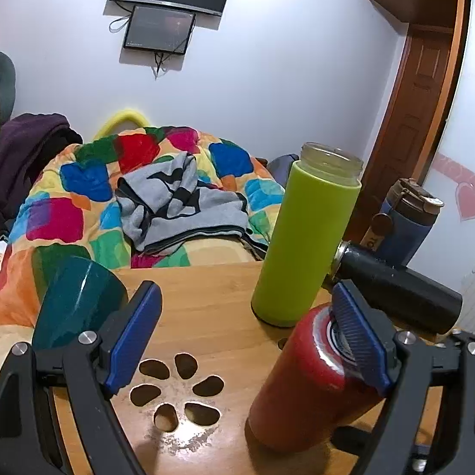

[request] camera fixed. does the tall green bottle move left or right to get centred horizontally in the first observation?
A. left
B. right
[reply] A
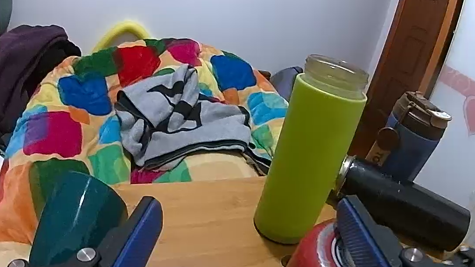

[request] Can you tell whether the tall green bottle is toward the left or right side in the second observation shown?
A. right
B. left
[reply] A
